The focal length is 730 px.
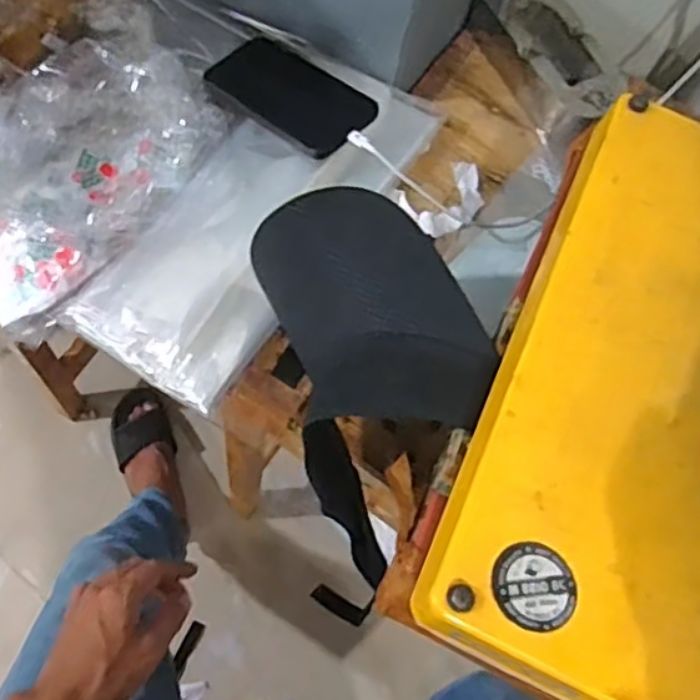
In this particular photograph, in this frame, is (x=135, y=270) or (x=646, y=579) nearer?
(x=646, y=579)

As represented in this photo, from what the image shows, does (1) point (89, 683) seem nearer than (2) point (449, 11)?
Yes

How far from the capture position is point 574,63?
2.457 feet

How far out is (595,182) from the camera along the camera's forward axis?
0.49 m

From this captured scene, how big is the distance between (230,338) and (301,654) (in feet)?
2.74

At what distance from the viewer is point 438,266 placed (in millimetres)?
513

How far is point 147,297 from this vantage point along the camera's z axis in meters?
0.58

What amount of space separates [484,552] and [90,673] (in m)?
0.31

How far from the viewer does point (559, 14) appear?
2.478 feet

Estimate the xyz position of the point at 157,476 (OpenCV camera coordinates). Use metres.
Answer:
(-0.333, 0.218, 1.228)

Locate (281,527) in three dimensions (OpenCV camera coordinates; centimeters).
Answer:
(-14.0, 35.2, 143.0)

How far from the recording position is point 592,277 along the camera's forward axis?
0.45 meters

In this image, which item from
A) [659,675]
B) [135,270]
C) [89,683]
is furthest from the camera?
[135,270]

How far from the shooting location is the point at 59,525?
128.2cm

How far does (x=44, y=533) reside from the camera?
1270mm

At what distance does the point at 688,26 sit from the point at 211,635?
3.518 feet

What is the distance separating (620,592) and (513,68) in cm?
56.3

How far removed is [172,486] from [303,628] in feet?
1.11

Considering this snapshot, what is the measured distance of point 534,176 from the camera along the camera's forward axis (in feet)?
2.33

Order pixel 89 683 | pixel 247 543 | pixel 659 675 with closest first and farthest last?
pixel 659 675 → pixel 89 683 → pixel 247 543

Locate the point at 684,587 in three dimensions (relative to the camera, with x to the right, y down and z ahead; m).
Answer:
(0.167, 0.121, 0.386)

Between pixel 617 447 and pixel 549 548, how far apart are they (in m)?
0.07

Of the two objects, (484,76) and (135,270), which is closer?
(135,270)
